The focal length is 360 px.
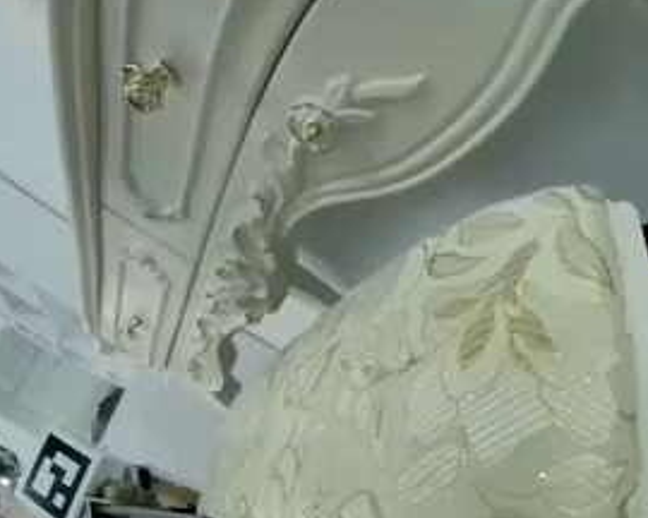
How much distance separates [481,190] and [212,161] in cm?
46.2

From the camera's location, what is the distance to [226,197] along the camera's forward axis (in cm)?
57.3

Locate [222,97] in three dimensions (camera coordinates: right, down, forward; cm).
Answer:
(-11.9, -18.1, 44.2)

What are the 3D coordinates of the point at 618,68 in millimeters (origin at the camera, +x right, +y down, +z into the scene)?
(404, -336, 443)

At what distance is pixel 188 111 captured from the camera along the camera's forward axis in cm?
48.3

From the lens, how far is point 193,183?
57.9 cm

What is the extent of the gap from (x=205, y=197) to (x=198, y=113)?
0.143 m

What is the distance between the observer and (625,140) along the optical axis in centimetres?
48.7

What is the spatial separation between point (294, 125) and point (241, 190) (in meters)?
0.150

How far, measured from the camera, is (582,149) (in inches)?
21.26

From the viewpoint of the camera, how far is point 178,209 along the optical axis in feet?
2.074

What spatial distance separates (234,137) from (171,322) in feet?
1.680

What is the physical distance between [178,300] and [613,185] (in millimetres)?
870

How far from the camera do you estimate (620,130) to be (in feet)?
1.588

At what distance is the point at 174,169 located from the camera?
22.53 inches

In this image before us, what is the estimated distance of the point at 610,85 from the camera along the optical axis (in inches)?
18.18

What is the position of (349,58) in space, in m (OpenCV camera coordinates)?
(0.012, -0.183, 0.343)
